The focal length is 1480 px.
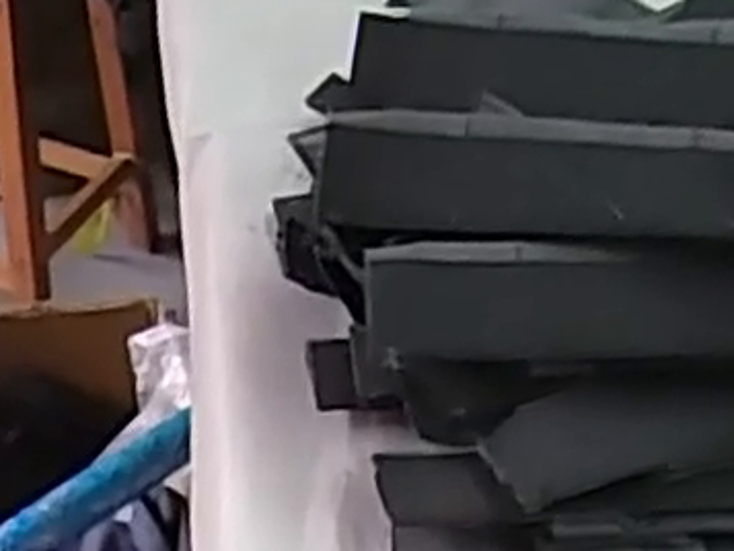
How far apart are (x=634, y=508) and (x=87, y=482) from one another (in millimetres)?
697

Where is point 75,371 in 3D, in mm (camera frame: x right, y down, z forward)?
(-277, 91, 1382)

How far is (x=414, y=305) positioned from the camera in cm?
51.1

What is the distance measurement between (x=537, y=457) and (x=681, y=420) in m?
0.05

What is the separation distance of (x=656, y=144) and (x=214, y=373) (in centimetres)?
19.1

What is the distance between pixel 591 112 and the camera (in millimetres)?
549

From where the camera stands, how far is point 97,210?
5.869 feet

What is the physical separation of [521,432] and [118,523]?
29.76 inches

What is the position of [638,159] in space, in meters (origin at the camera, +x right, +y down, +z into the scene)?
(0.097, -0.041, 0.535)

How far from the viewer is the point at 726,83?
55.7 centimetres

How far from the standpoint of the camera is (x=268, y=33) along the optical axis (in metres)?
0.76

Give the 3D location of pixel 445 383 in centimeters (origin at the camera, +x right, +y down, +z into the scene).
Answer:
(2.7, 3.7, 50.8)

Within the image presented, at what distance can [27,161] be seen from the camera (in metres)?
1.86

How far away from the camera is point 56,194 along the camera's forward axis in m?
1.88

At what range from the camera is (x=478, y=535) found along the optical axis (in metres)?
0.49

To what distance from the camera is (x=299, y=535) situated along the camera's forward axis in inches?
20.05

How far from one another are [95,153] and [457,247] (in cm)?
138.6

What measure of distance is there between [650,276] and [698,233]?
2.3 cm
